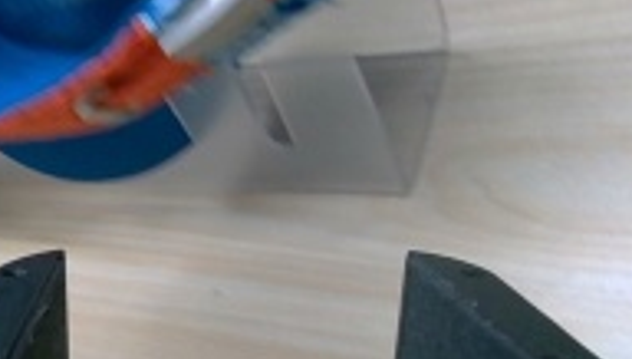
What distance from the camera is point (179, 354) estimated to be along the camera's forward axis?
0.240 meters

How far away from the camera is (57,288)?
9.0 cm

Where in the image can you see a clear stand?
(334, 77)

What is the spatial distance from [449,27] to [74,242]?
169mm

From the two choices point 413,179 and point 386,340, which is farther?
point 413,179

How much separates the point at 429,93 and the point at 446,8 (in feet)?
0.135

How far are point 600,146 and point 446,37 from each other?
2.84 inches

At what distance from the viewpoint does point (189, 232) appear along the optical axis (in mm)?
270

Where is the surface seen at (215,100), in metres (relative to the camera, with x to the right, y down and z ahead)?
(-0.031, -0.024, 0.223)

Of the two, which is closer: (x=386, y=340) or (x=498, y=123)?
(x=386, y=340)

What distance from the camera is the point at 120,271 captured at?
10.69 inches

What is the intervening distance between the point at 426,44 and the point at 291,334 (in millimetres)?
120

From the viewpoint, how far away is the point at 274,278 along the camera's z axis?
0.245m

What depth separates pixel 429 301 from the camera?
98mm

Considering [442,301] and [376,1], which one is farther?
[376,1]

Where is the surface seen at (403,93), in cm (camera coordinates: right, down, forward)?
(3.0, -3.0, 27.3)

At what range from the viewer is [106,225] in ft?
0.945

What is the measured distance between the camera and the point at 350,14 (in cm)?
29.7
